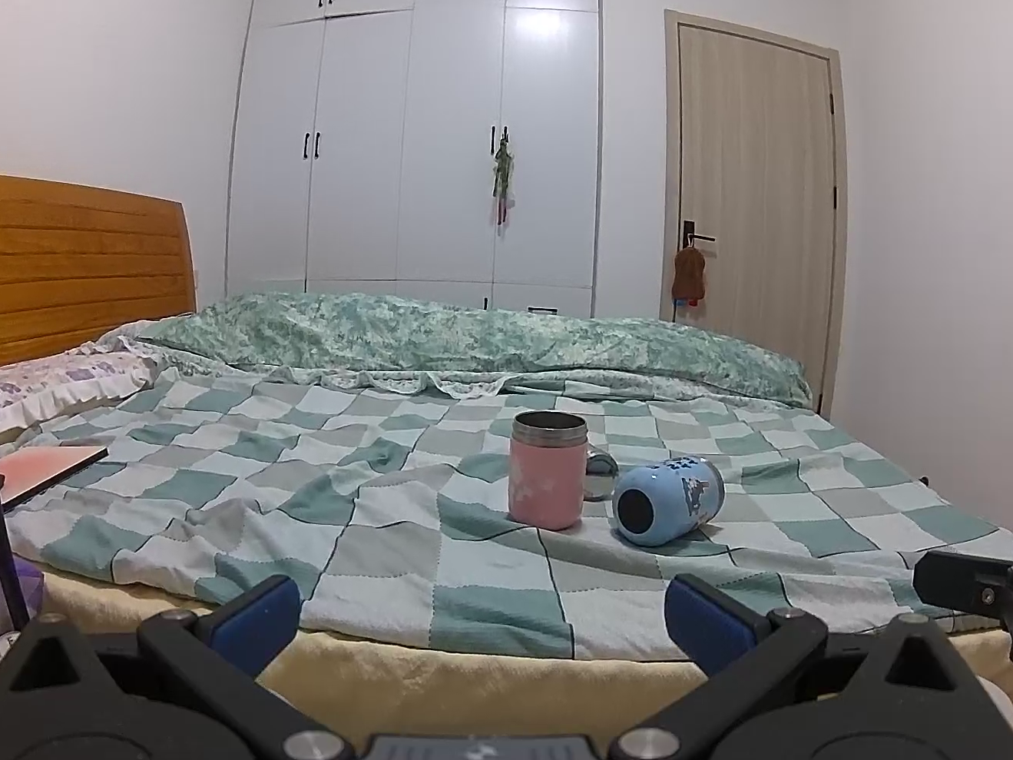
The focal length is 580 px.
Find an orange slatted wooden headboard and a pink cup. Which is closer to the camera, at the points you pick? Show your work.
Orange slatted wooden headboard: at (65, 263), depth ≈ 130.8 cm
Pink cup: at (547, 439), depth ≈ 56.5 cm
Depths: 56.5 < 130.8
Closer to the camera: pink cup
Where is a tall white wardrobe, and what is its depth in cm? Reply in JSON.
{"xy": [394, 51], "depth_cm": 216.1}
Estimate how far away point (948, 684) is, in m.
0.06
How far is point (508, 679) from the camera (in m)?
0.36
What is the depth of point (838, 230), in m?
2.21
